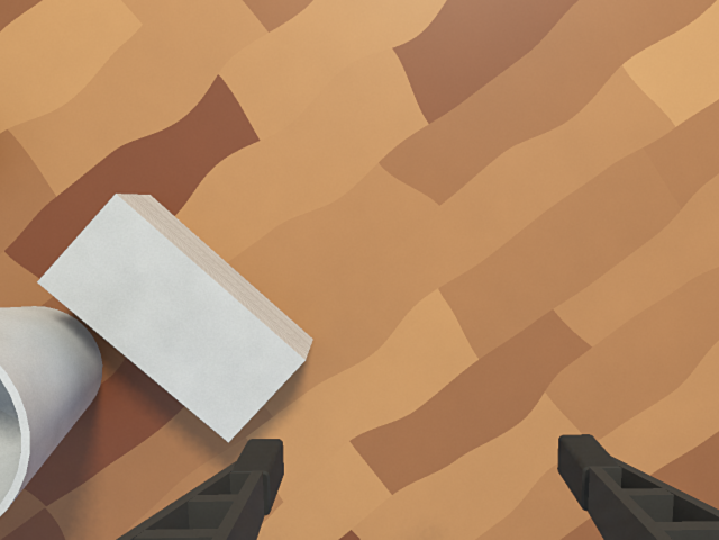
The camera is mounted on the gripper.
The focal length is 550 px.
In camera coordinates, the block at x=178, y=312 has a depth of 9.7 inches.
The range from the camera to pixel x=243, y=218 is 11.0 inches.
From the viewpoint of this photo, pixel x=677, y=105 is 10.6 inches away.
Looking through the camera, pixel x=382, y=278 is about 11.1 inches away.
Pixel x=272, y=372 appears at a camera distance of 9.8 inches.
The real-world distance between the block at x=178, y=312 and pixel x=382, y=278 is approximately 3.9 inches.
